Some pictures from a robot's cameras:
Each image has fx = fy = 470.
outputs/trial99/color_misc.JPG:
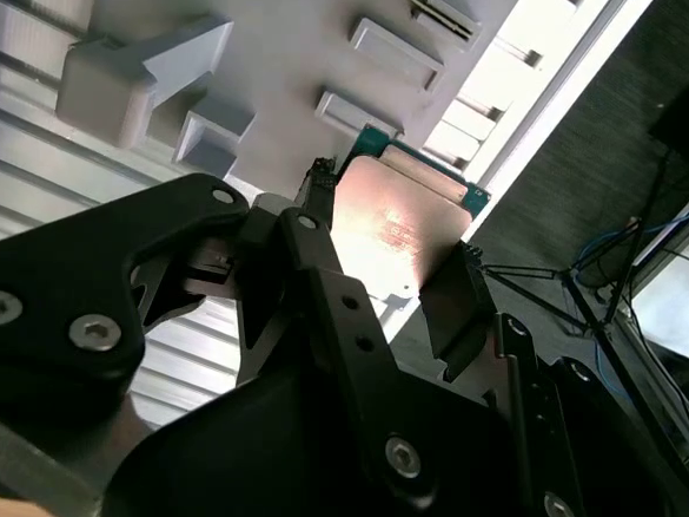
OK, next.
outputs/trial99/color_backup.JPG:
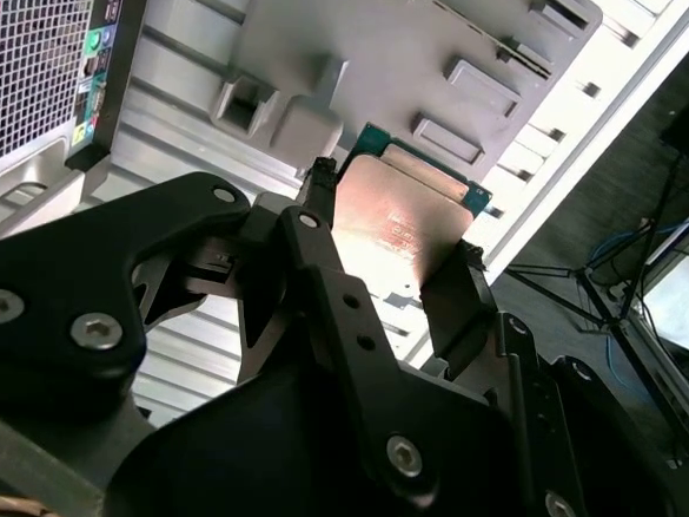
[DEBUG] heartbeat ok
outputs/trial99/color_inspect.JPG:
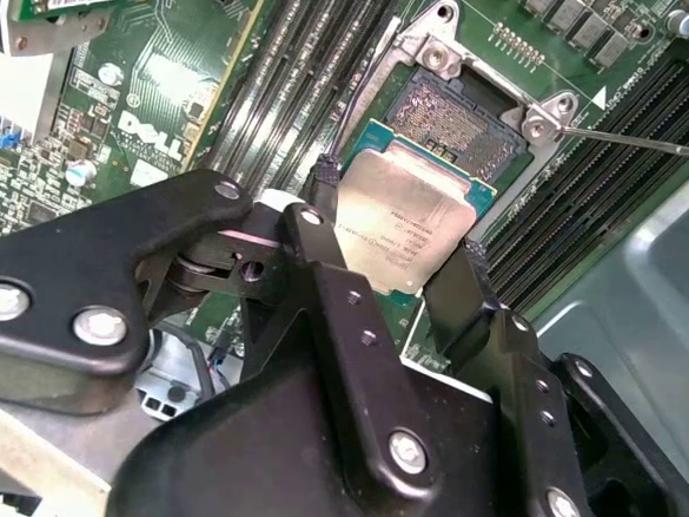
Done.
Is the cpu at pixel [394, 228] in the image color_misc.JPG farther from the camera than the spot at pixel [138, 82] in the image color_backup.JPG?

nope

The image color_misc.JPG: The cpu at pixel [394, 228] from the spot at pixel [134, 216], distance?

8.1 cm

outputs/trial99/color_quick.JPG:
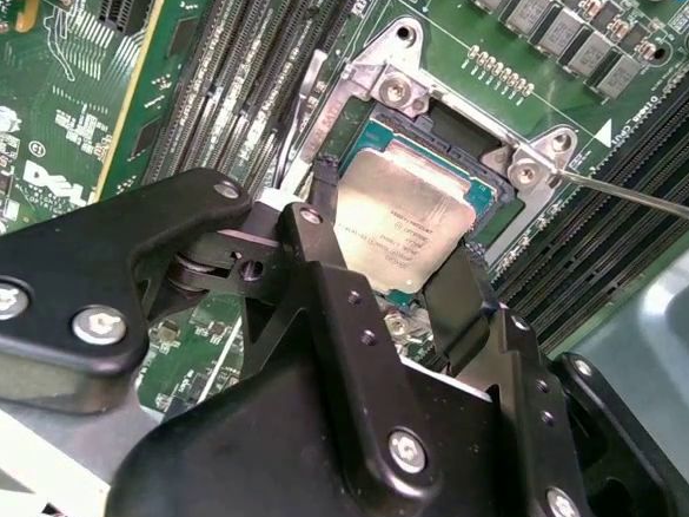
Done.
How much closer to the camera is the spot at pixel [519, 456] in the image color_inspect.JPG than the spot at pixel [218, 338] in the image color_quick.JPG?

11.8 cm

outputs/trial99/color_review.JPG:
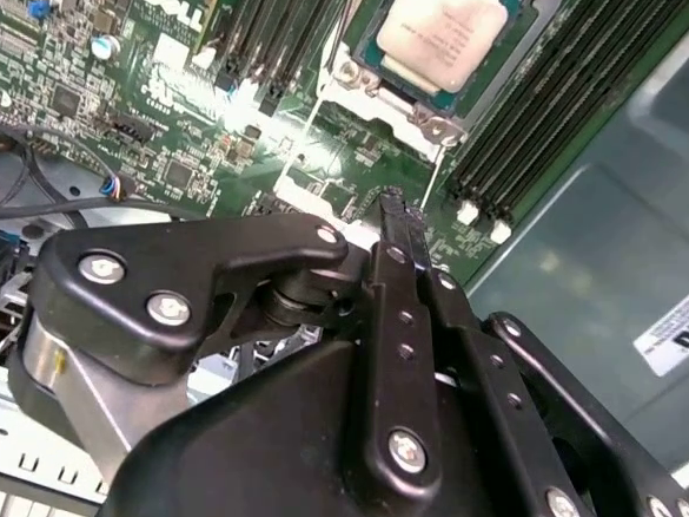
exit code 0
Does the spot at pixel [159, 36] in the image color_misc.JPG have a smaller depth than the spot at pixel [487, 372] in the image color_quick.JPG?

nope

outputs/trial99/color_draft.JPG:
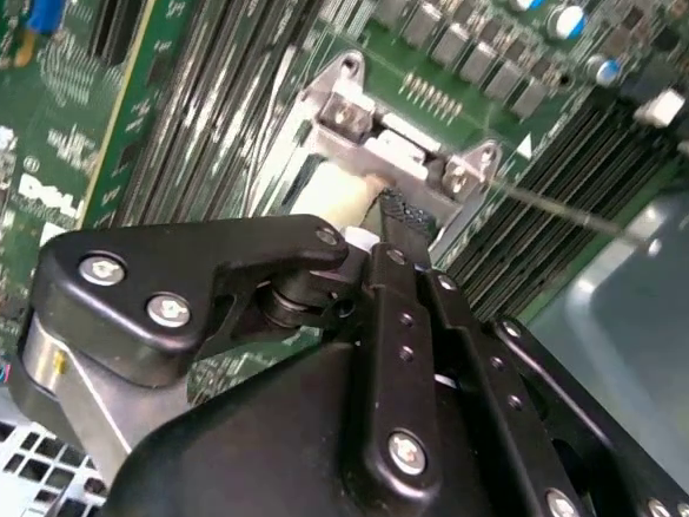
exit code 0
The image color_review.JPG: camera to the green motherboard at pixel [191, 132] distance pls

22.4 cm

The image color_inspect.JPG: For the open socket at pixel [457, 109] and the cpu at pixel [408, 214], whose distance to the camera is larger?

the open socket

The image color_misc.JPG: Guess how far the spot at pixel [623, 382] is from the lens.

92.0 cm

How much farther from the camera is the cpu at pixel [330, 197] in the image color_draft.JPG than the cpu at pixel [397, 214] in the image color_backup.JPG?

2.2 cm

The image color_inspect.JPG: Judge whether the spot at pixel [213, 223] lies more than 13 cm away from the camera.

nope

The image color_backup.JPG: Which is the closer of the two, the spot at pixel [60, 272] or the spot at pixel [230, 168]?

the spot at pixel [60, 272]

